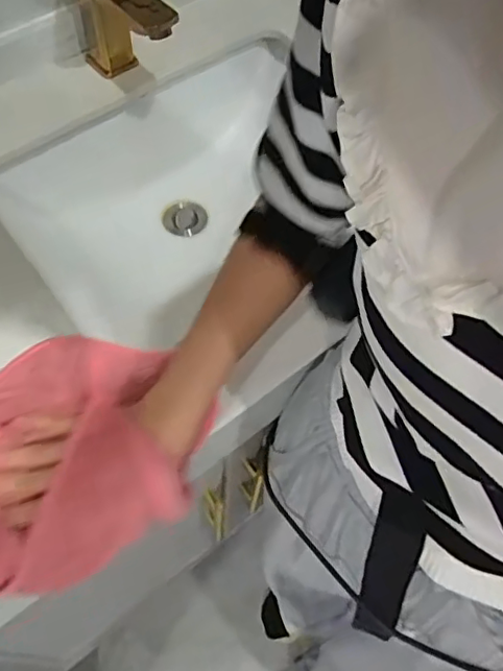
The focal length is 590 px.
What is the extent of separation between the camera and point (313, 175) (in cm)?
31.8

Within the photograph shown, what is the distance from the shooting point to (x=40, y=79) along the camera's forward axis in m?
0.663

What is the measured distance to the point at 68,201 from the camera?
71.6 centimetres

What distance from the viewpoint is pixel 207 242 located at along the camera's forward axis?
74.3 centimetres

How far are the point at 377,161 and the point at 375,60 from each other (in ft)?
0.123

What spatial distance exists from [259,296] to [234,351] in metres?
0.043

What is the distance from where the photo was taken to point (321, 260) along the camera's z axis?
0.424 metres

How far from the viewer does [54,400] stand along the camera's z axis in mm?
458

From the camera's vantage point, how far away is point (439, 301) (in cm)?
22.2

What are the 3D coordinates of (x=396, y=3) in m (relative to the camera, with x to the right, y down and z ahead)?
(0.048, -0.111, 0.193)

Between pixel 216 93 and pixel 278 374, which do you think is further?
pixel 216 93

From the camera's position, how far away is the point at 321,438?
468 mm

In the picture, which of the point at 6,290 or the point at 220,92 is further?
the point at 220,92

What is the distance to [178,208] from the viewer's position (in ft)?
2.560

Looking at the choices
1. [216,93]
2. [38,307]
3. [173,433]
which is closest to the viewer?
[173,433]

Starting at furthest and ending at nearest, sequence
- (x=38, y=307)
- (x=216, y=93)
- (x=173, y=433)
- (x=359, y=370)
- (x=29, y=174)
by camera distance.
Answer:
(x=216, y=93), (x=29, y=174), (x=38, y=307), (x=173, y=433), (x=359, y=370)

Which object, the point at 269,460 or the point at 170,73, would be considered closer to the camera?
the point at 269,460

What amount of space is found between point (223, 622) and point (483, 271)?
3.715 ft

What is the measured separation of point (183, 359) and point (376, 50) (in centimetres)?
27.0

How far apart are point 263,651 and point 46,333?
2.991 feet

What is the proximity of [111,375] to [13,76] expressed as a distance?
1.377ft

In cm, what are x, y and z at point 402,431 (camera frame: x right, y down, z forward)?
(8.4, 5.2, 35.1)

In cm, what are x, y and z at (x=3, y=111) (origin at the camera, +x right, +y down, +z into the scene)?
(-27.9, -25.3, 62.0)
